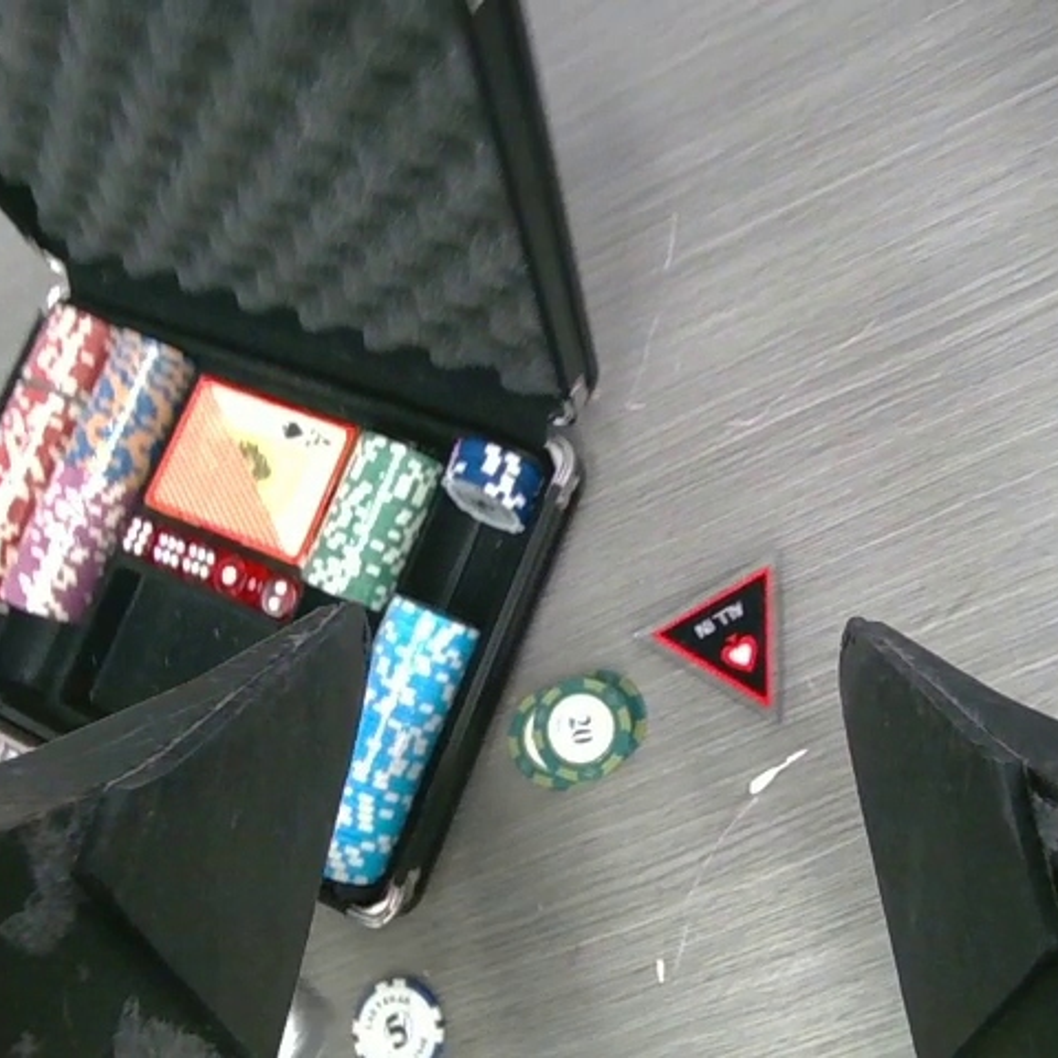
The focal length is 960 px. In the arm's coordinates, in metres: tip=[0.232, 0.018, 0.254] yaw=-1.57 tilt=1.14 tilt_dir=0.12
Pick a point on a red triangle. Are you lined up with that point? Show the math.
Red triangle: pixel (724, 638)
Spot straight below the gripper: (765, 717)
Error right in the image: about -0.015 m
Error up in the image: about 0.032 m
Image right, in the arm's axes = (cos(yaw), sin(yaw)) = (cos(-1.57), sin(-1.57)) = (0.001, -1.000)
Image up, in the arm's axes = (-sin(yaw), cos(yaw)) = (1.000, 0.001)
Move = error right * image right + error up * image up = -0.015 * (0.001, -1.000) + 0.032 * (1.000, 0.001) = (0.032, 0.015) m
Goal = tip + move = (0.232, 0.018) + (0.032, 0.015) = (0.264, 0.033) m
Distance to move = sqrt(0.032^2 + 0.015^2) = 0.035 m
Lined up (within 0.02 m)? 0.035 >= 0.02, so no
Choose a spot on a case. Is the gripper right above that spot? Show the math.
Case: pixel (263, 164)
Spot straight below the gripper: (765, 717)
Error right in the image: about -0.159 m
Error up in the image: about 0.190 m
Image right, in the arm's axes = (cos(yaw), sin(yaw)) = (cos(-1.57), sin(-1.57)) = (0.001, -1.000)
Image up, in the arm's axes = (-sin(yaw), cos(yaw)) = (1.000, 0.001)
Move = error right * image right + error up * image up = -0.159 * (0.001, -1.000) + 0.190 * (1.000, 0.001) = (0.190, 0.159) m
Goal = tip + move = (0.232, 0.018) + (0.190, 0.159) = (0.422, 0.177) m
Distance to move = sqrt(0.190^2 + 0.159^2) = 0.248 m
Lined up (within 0.02 m)? 0.248 >= 0.02, so no
